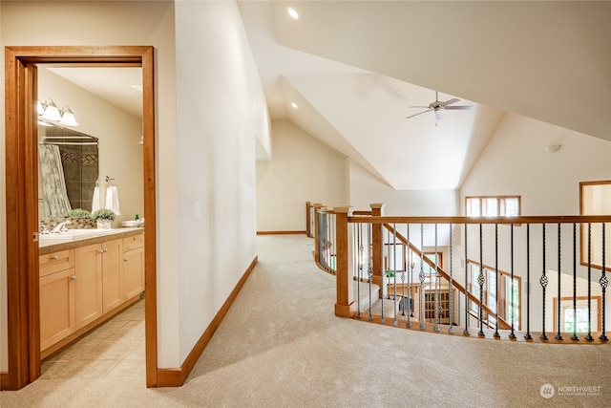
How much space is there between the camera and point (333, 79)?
6.06m

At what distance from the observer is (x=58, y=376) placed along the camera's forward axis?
6.27 ft

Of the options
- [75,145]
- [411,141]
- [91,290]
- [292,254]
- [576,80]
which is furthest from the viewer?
[411,141]

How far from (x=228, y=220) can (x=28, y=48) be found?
1973 mm

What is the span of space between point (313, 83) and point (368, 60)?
2.76 metres

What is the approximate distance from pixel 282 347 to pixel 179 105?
1.90 meters

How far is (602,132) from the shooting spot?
102 inches

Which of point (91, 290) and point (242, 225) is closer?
point (91, 290)

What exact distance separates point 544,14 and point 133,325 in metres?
4.25

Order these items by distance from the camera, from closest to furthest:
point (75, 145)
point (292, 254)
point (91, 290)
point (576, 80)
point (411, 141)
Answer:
1. point (576, 80)
2. point (91, 290)
3. point (75, 145)
4. point (292, 254)
5. point (411, 141)

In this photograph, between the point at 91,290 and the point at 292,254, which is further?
the point at 292,254

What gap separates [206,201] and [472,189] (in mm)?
8739

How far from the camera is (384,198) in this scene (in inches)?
367

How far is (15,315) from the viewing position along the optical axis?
175cm

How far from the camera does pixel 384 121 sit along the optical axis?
6625 mm

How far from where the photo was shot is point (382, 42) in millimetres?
3117

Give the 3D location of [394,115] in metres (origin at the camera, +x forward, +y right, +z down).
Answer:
(6.42, 2.05, -2.04)

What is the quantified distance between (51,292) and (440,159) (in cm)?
831

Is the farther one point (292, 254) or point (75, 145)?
point (292, 254)

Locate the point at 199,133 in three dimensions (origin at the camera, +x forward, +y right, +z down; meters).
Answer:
(2.14, -0.82, -0.54)

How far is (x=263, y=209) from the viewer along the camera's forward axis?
9.56 meters

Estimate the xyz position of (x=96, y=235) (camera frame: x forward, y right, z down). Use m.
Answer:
(2.67, -1.99, 0.30)

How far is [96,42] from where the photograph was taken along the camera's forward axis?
5.65 feet
